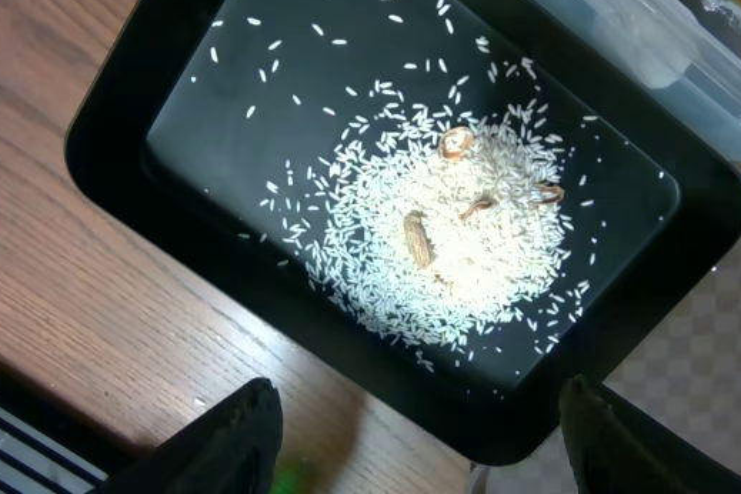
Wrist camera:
Prompt: Along the gripper's pointing direction, would the black tray at 182,192 lie beyond a 30 cm advance? (yes/no)
Response: no

Prompt: How far left or right of the fingertips is the black tray at 182,192? Use a full sentence.
Response: Relative to the jaws, the side-to-side position of the black tray at 182,192 is 12.7 cm left.

